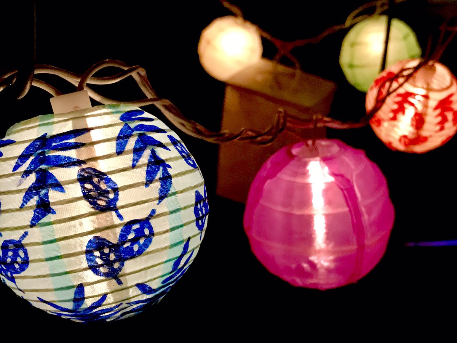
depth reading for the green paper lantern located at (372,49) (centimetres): 66
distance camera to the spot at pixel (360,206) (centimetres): 52
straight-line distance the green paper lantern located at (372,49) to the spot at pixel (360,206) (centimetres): 21
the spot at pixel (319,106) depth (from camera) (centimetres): 67
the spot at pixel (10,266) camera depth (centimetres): 44
